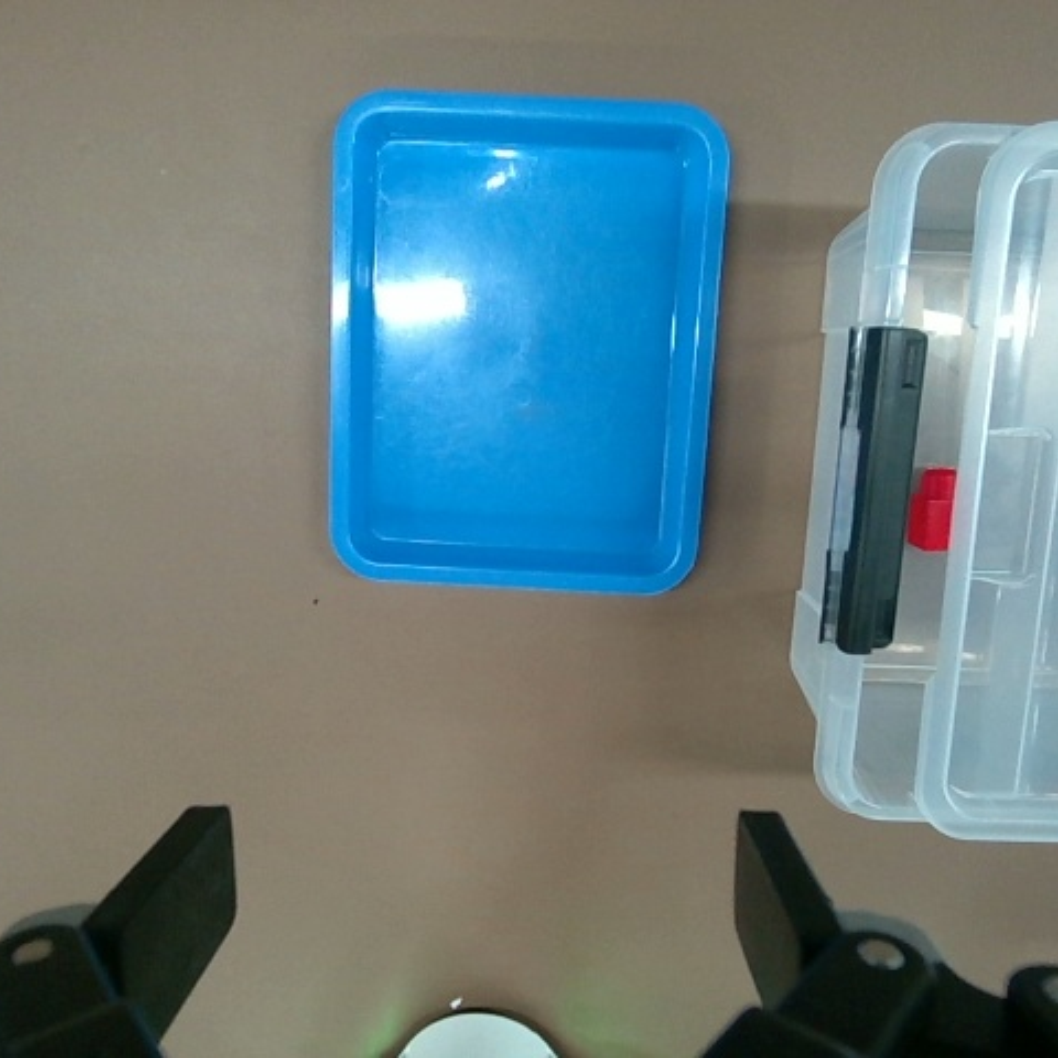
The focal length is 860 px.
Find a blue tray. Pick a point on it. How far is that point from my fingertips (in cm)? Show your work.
Where the fingertips would meet: at (484, 861), depth ≈ 16.4 cm
Blue tray: at (353, 333), depth ≈ 59.2 cm
Ahead = object depth − fingertip depth = 59.2 − 16.4 = 42.8 cm
Right of the fingertips ≈ -11.8 cm
Down from the fingertips ≈ -20.4 cm
Distance = √(ahead² + right² + down²) = √(42.8² + (-11.8)² + (-20.4)²) = 48.9 cm
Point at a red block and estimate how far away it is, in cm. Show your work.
Pixel: (935, 505)
Edge pixels: (926, 552), (936, 469)
Size in the image = √((936 − 926)² + (552 − 469)²) = 84 px
Physical size ≈ 6.0 cm
Distance from the camera = focal length × physical size / size in the image = 860 × 6.0 / 84 = 61.4 cm
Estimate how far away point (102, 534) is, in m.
0.644
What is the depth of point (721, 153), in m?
0.556
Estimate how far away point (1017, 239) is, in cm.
41.7
